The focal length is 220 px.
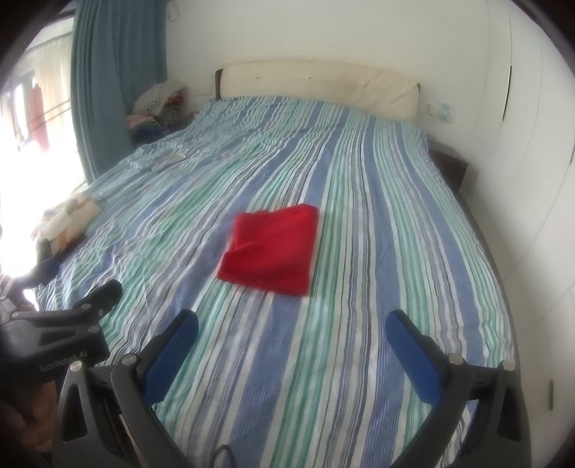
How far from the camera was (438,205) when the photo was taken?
64.2 cm

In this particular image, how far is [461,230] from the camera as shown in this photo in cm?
54.7

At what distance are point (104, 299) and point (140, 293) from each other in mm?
352

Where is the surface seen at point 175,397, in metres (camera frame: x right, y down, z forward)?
(-0.188, 0.245, 0.267)

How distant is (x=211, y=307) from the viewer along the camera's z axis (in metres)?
0.40

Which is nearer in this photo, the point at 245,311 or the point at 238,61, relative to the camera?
the point at 245,311

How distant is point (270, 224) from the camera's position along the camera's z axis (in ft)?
1.77

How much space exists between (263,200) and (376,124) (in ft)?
3.60

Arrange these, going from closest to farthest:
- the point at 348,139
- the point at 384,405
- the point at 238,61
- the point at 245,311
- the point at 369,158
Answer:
the point at 384,405
the point at 245,311
the point at 369,158
the point at 348,139
the point at 238,61

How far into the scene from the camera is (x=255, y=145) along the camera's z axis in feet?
3.38

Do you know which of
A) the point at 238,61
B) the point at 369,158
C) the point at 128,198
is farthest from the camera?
the point at 238,61

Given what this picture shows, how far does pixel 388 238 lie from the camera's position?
0.53 m

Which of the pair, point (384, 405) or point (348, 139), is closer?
point (384, 405)

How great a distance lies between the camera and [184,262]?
0.47 metres

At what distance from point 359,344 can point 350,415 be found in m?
0.13

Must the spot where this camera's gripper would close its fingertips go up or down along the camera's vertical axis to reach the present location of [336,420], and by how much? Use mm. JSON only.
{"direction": "down", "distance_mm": 226}

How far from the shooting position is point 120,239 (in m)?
0.52

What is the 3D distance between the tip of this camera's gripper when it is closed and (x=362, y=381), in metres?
0.28

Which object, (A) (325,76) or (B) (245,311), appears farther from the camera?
(A) (325,76)

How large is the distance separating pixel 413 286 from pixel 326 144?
0.90 meters

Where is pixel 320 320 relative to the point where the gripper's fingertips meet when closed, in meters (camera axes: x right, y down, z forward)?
(0.053, 0.095, 0.258)

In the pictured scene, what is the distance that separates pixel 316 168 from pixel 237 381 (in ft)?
2.48

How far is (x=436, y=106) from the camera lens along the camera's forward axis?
1214 mm

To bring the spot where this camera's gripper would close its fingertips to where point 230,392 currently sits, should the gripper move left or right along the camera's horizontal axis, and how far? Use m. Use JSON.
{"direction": "left", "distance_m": 0.095}

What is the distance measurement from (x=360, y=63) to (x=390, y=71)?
0.751ft

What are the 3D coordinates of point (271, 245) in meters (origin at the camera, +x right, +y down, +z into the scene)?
(-0.040, -0.005, 0.476)

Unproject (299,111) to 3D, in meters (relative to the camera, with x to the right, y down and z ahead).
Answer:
(0.062, -0.924, 1.302)
